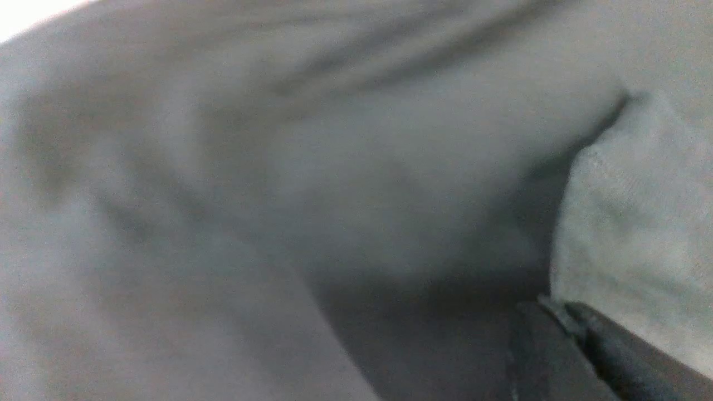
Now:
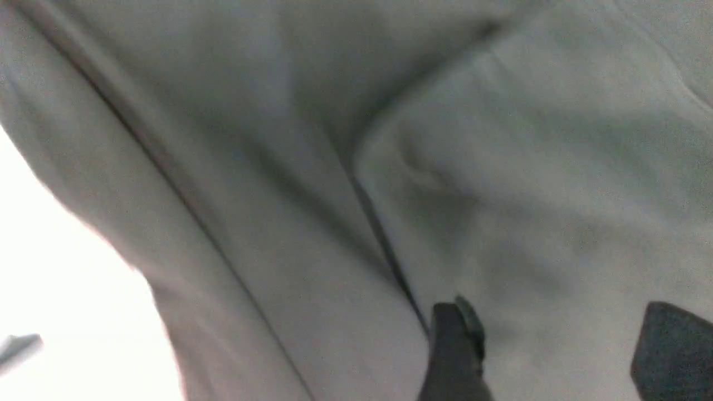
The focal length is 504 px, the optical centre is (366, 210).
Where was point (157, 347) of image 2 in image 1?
out of view
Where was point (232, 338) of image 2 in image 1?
out of view
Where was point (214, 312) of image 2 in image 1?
out of view
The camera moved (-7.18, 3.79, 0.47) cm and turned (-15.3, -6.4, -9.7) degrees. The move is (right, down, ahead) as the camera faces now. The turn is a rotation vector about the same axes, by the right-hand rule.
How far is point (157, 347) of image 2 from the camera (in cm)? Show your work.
Same point in image 1: out of view, so can't triangulate
Depth by eye: about 21.7 cm
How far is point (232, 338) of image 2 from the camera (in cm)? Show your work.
Same point in image 1: out of view, so can't triangulate
Depth by eye: about 21.2 cm
